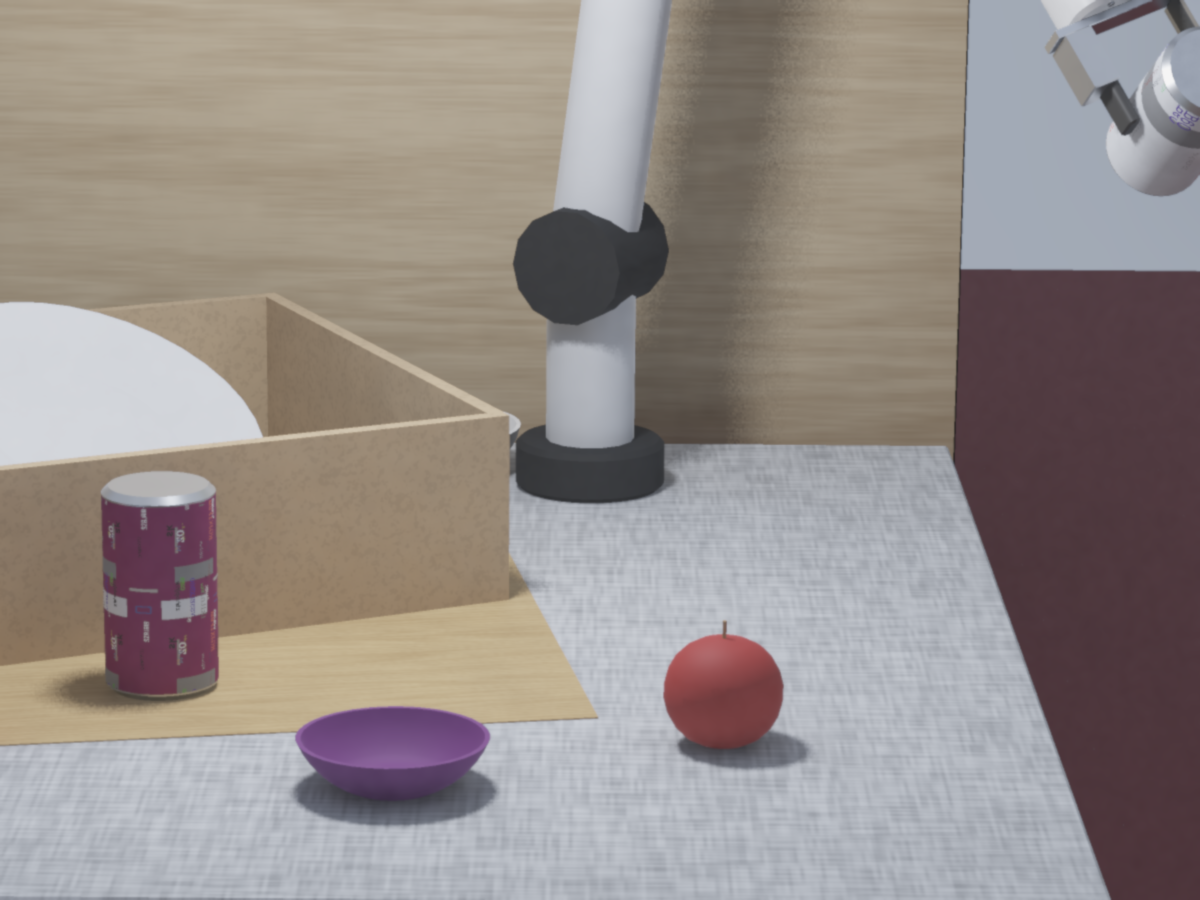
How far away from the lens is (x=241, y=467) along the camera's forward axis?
2334 millimetres

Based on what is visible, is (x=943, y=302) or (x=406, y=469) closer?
(x=406, y=469)

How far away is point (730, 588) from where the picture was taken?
8.101 ft

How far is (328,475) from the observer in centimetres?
236.1

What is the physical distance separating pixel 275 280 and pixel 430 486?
0.513 m

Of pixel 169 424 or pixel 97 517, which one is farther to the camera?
pixel 169 424

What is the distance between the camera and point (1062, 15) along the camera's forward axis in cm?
248.6

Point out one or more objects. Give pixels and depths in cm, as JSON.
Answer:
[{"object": "can", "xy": [160, 585], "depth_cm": 221.1}]

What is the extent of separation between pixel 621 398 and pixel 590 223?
13.3cm

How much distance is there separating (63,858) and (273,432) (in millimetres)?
804

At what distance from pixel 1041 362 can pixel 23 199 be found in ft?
11.661

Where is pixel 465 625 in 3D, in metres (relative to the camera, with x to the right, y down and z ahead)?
(-0.083, 0.108, 2.382)

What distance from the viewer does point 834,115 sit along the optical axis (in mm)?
2835

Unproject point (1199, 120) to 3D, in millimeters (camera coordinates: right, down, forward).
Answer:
(375, -206, 2416)

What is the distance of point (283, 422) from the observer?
2.735 meters

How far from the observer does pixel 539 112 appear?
283.4 cm

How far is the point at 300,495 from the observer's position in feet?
7.727

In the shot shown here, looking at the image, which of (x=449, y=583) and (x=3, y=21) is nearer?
(x=449, y=583)
